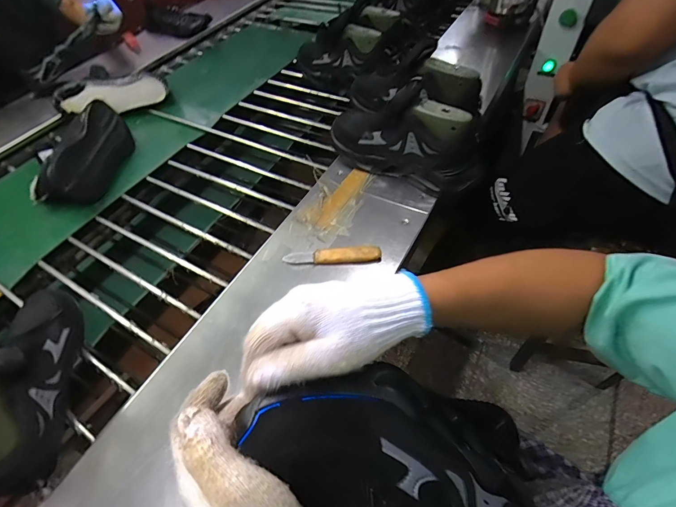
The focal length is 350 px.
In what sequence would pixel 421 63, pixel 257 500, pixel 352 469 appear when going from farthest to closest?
pixel 421 63, pixel 352 469, pixel 257 500

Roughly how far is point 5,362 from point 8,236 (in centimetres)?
47.4

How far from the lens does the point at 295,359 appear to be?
25.4 cm

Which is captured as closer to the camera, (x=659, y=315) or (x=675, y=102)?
(x=659, y=315)

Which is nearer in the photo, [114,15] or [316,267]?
[316,267]

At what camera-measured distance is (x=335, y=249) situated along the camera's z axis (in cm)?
59.4

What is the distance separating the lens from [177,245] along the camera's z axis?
1.117 metres

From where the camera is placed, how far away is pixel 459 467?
0.963 feet

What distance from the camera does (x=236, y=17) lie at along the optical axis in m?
1.345

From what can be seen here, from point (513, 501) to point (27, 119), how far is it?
1.448 meters

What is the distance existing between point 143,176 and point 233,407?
0.730m

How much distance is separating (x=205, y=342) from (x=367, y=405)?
1.060 feet

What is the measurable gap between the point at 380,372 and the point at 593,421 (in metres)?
1.120

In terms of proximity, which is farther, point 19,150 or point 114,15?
point 114,15

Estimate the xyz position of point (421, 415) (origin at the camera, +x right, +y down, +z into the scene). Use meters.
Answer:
(0.073, 0.141, 0.306)

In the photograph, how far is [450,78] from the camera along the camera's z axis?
67.0 centimetres

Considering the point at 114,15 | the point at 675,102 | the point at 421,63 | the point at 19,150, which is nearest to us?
the point at 675,102

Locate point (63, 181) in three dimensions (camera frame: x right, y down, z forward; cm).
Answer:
(-57.6, -15.1, 73.0)

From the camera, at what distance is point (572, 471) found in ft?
1.528

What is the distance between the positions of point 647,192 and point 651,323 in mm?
451

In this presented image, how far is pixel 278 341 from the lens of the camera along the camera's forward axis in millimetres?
265

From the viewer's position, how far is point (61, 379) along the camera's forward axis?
50.1 centimetres

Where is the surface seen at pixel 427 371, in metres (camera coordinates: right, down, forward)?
(0.293, 0.386, 1.146)
